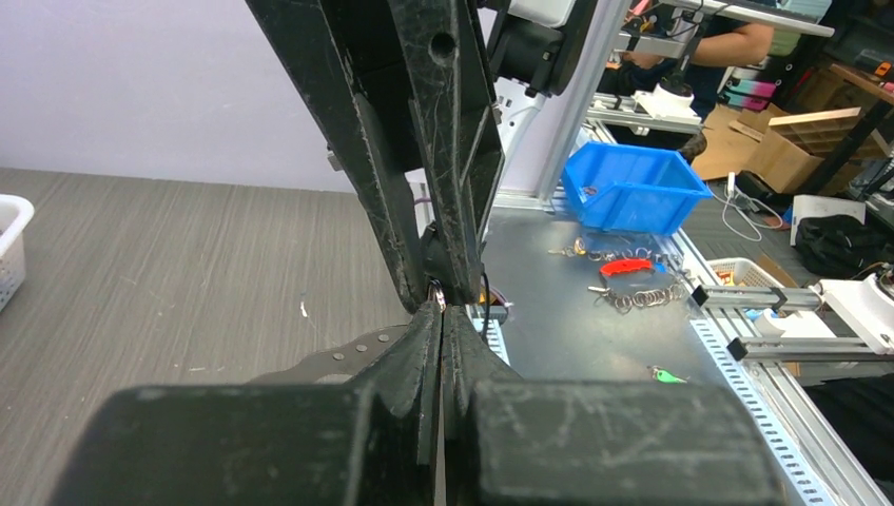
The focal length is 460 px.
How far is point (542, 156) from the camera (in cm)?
89.2
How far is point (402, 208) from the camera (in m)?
0.151
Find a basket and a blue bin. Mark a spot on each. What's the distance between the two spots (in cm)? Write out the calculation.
Basket: at (23, 211), depth ≈ 53.4 cm
Blue bin: at (635, 189), depth ≈ 82.8 cm
Gap across the image ≈ 84.8 cm
Depth gap = 82.8 − 53.4 = 29.4 cm
Distance = √(gap across the image² + depth gap²) = √(84.8² + 29.4²) = 89.8 cm
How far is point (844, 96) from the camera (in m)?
3.348
